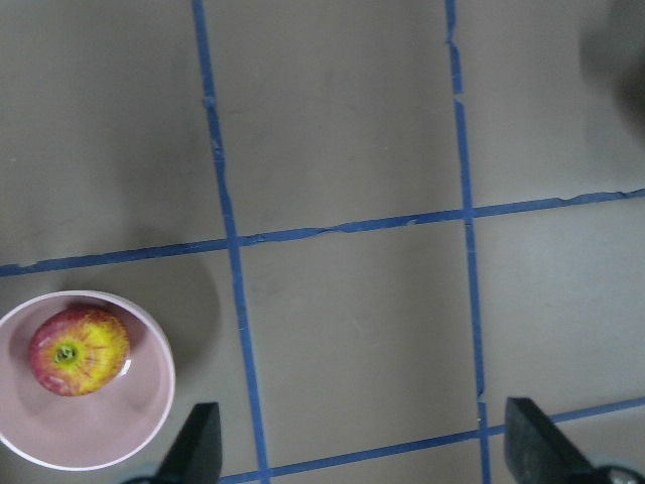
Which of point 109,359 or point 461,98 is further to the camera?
point 461,98

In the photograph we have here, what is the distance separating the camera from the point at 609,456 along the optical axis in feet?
1.742

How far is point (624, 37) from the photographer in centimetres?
47.3

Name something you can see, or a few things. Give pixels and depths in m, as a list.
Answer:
- bowl (151,402): 0.420 m

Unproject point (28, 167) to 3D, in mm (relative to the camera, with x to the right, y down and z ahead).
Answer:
(-263, -62, 407)

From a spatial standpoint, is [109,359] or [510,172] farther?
[510,172]

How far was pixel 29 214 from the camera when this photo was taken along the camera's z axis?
41.2 centimetres

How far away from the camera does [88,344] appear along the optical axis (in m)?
0.382

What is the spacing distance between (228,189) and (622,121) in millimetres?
410

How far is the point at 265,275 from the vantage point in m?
0.449

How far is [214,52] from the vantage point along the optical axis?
0.417 meters

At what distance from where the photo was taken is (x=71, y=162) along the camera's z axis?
1.350 feet

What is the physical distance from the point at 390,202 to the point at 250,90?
0.169 meters

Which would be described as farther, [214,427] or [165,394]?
[165,394]

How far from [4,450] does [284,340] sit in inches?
11.11

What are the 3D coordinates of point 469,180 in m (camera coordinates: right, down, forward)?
(0.141, -0.058, 0.467)

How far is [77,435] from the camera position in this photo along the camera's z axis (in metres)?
0.408

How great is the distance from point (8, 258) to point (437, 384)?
1.409 ft
